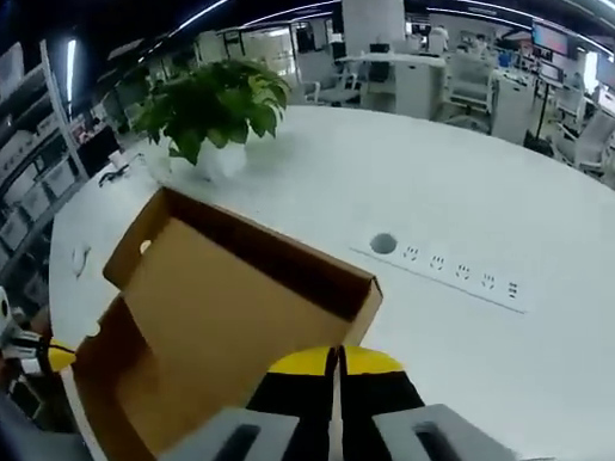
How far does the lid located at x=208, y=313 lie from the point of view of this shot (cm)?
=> about 19.7 centimeters
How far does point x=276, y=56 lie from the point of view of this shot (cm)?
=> about 475.2 centimeters
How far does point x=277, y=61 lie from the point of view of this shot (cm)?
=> about 480.4 centimeters
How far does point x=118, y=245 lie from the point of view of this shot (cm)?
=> about 25.9 centimeters
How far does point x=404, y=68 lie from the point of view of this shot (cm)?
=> about 223.6 centimeters
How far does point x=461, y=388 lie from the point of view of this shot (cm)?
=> about 19.8 centimeters
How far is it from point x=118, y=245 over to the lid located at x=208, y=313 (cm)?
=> about 18.0 centimeters
